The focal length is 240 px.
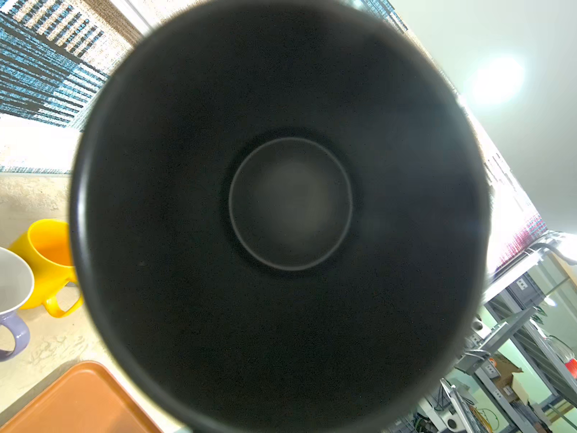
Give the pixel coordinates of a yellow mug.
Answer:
[46, 258]

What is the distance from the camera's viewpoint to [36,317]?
1.107 ft

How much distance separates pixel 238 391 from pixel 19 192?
624 millimetres

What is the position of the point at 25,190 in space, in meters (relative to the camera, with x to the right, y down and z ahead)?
(-0.505, -0.047, 0.442)

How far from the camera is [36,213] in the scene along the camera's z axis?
0.43 m

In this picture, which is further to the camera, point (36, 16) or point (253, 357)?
point (36, 16)

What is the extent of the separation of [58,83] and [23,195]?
0.21 metres

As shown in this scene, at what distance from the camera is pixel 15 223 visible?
1.279 ft

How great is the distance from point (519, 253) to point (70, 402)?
1.20 metres

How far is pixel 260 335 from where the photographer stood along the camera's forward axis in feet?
0.24

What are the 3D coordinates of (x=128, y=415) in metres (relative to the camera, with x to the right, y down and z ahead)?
(-0.239, 0.276, 0.359)

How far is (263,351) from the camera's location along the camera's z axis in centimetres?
6.9

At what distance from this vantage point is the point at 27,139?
441 mm

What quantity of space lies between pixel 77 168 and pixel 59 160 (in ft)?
2.31

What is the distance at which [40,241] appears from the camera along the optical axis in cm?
34.7

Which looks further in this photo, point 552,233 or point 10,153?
point 552,233

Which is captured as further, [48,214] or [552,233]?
[552,233]

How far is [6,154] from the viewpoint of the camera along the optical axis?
0.43 m
